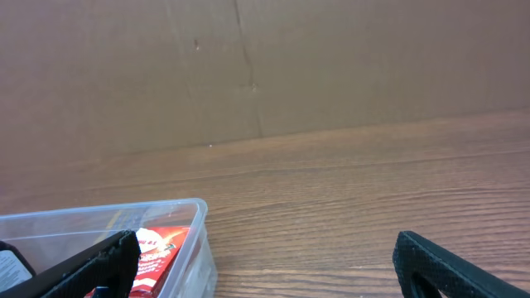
I need the approach-axis distance from the fingertips to the container seen at (50,235). [inches] -> Still 7.2 in.
The container seen at (50,235) sits on which side of the fingers, left or right? -> Left, as far as I can tell.
